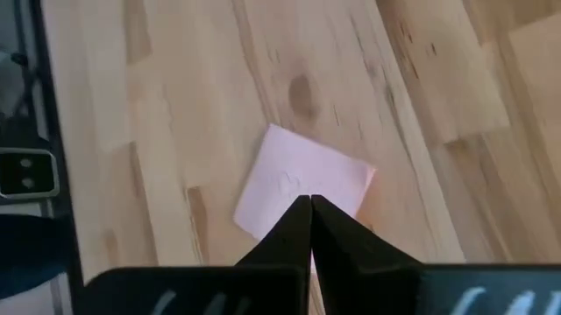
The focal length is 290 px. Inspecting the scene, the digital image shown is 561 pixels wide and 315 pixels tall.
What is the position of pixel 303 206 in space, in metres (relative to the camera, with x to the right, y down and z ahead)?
(0.006, 0.016, 0.091)

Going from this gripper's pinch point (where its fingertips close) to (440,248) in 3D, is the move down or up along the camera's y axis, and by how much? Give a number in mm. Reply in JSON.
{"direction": "down", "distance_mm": 34}

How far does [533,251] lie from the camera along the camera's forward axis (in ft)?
0.478

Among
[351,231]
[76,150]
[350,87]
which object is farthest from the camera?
[76,150]

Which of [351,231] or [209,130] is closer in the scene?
[351,231]

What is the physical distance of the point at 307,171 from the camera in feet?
0.623

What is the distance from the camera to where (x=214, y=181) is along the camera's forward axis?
21.6cm

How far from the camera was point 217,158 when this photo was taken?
0.706 ft

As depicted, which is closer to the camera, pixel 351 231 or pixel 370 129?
pixel 351 231

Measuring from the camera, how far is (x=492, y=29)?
0.510 feet

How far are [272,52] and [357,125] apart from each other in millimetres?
82

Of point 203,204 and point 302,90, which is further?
point 203,204

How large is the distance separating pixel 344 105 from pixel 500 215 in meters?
0.106

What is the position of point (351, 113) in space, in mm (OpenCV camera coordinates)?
(41, -28, 181)

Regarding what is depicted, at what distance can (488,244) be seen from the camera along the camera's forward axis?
153 millimetres

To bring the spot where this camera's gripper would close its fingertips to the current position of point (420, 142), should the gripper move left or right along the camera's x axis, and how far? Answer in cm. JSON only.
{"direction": "right", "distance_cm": 6.8}

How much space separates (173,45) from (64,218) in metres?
0.197

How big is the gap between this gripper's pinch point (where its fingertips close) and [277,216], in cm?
9.2

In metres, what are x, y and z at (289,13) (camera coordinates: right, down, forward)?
(0.002, -0.102, 0.199)

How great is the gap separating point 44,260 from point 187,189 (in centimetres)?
16.7

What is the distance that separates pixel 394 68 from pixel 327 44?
47 millimetres

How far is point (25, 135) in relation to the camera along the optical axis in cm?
26.2

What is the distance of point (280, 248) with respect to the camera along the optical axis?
65mm

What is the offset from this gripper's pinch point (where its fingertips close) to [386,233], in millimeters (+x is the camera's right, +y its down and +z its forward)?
(50, 28, 62)

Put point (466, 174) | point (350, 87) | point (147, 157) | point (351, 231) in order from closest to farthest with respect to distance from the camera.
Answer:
1. point (351, 231)
2. point (466, 174)
3. point (350, 87)
4. point (147, 157)

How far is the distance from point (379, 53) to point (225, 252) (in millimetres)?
174

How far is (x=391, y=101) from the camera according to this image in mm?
173
